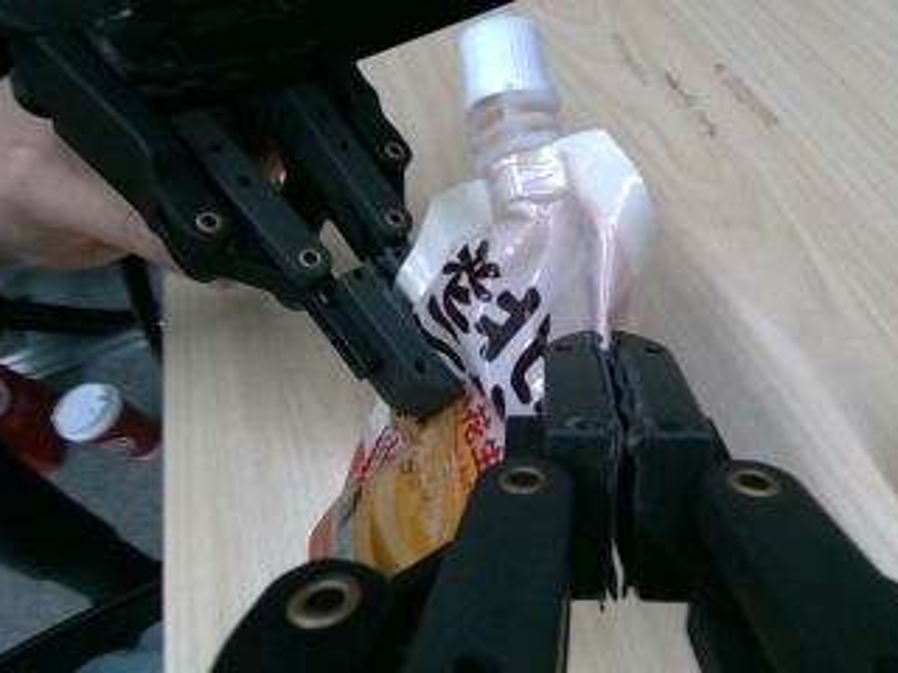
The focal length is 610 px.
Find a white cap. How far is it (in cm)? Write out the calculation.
Position in the image: (498, 43)
Edge pixels: (464, 66), (541, 50)
Span in pixels = √((541 − 464)² + (66 − 50)²) = 79 px
Real span ≈ 1.6 cm
Distance from the camera = focal length × real span ÷ span in pixels = 610 × 1.6 ÷ 79 = 12.4 cm
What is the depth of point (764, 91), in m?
0.283
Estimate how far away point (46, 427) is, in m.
0.986
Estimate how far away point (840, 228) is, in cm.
23.8
